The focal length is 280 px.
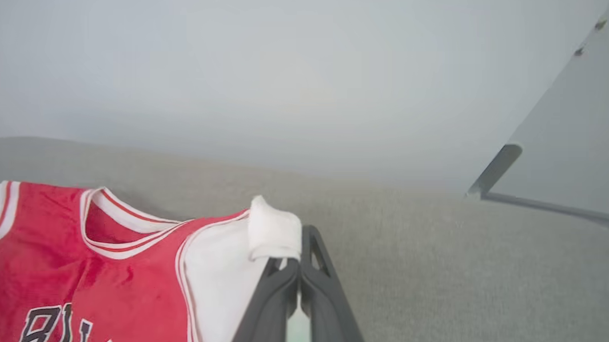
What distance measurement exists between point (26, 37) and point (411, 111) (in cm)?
65.2

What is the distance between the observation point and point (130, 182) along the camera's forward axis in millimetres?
389

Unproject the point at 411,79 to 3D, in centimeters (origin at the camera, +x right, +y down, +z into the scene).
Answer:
(14.6, -12.5, 40.4)

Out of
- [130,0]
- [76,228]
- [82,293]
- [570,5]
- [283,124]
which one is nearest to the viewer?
[82,293]

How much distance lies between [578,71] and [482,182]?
26.5cm

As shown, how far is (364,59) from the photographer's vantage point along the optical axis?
0.396m

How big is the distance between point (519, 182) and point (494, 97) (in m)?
0.303

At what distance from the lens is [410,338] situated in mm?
241

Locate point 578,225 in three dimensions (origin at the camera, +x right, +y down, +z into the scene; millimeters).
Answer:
(329, 64, 328)

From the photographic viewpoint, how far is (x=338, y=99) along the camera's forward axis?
0.451 meters

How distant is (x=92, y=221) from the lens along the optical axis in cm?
27.7

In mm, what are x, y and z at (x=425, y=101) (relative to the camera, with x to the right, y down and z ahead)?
(175, -100, 426)

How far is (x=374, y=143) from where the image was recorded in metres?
0.506

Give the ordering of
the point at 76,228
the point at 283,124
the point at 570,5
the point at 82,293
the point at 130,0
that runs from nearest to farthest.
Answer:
the point at 82,293 → the point at 76,228 → the point at 570,5 → the point at 130,0 → the point at 283,124

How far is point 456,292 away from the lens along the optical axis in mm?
269

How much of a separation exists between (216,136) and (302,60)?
0.823 feet

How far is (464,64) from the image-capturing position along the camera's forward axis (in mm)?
375

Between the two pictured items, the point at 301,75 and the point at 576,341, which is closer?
the point at 576,341

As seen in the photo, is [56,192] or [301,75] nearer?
[56,192]

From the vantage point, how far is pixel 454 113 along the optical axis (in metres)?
0.431

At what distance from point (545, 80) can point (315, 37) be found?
0.295m

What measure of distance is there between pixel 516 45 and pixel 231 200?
15.22 inches

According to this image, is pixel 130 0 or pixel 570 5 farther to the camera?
pixel 130 0
